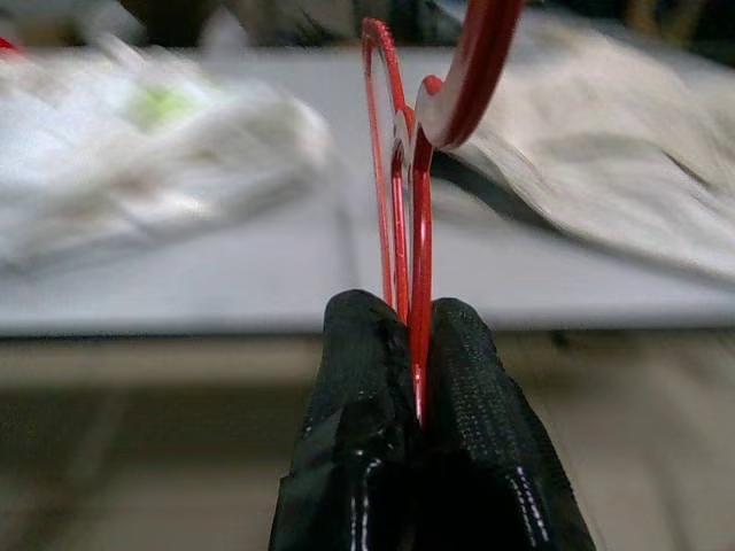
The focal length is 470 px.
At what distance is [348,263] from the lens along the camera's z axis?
32.5 cm

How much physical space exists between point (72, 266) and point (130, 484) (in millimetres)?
709

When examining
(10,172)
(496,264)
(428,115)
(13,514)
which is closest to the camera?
(428,115)

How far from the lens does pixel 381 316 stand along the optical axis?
3.00 inches

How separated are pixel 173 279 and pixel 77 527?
0.776 metres

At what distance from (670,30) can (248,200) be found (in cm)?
102.1

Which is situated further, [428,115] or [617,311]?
[617,311]

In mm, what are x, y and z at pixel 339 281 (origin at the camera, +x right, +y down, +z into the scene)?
(-20, 5, 307)

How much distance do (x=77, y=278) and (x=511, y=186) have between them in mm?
301

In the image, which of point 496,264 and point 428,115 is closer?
point 428,115

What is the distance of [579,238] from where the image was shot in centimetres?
35.2

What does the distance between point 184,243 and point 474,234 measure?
218 millimetres

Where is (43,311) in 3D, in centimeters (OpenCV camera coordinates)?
(-18.8, 2.1, 26.3)

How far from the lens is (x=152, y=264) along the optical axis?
1.002ft

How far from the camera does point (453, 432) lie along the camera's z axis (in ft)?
0.198

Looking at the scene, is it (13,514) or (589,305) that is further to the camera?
(13,514)

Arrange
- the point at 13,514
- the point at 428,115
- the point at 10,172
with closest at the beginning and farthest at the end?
the point at 428,115, the point at 10,172, the point at 13,514

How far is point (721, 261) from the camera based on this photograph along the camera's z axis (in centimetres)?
33.4

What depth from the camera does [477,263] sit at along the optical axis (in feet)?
1.091

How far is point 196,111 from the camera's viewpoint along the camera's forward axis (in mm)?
347

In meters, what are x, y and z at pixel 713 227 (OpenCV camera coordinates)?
(0.267, -0.036, 0.357)

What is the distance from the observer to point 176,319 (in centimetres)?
26.8

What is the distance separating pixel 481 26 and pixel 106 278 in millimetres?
298
